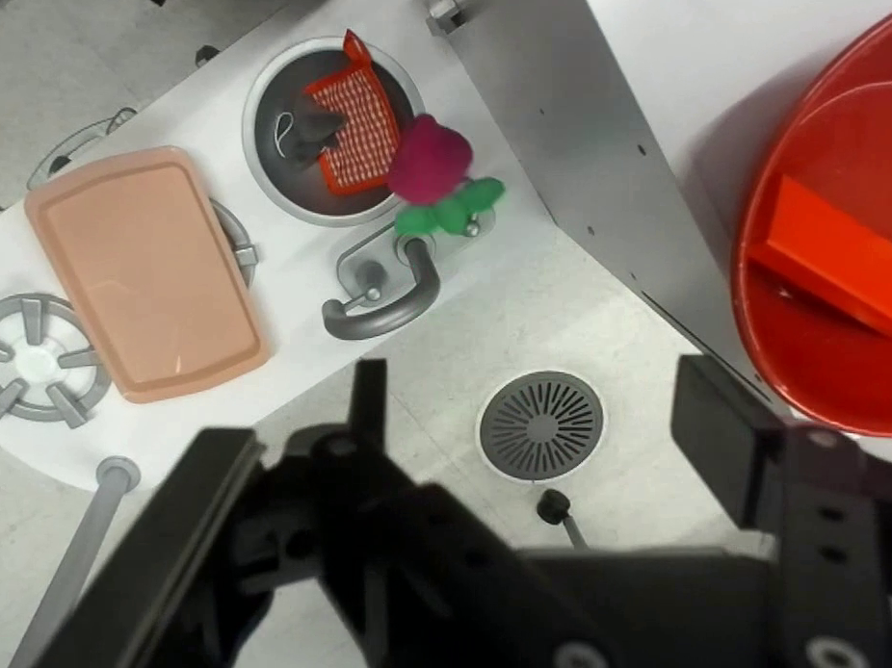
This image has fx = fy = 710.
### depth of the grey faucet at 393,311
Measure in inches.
21.0in.

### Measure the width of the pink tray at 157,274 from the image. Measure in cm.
15.2cm.

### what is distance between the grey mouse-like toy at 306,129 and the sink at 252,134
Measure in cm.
5.0cm.

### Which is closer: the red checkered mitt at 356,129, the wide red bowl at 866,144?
The wide red bowl.

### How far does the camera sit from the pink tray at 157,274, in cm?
63.6cm.

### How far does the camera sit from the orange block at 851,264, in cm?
25.8cm.

